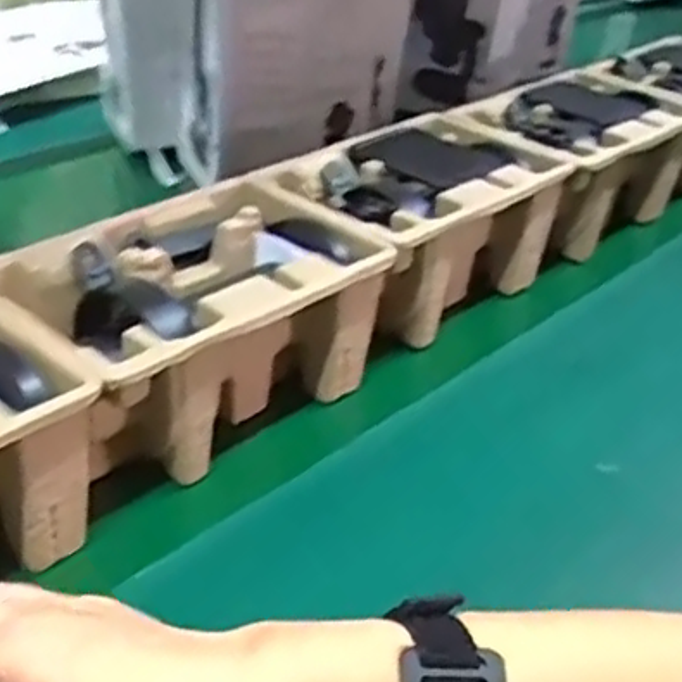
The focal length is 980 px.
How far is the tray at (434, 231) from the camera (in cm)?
77.9
